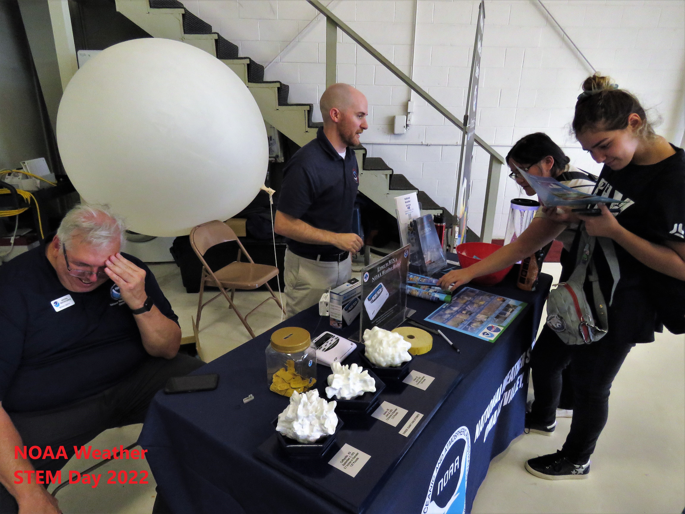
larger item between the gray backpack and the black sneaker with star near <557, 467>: The gray backpack.
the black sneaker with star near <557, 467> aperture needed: 0.1 m.
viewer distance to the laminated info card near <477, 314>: 1.6 m.
